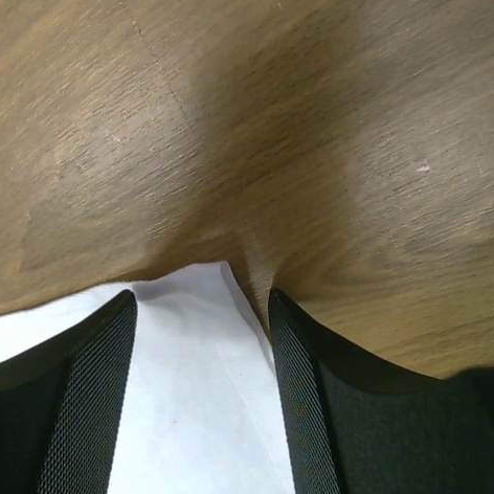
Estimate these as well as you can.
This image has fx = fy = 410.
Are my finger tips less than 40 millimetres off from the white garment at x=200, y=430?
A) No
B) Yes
A
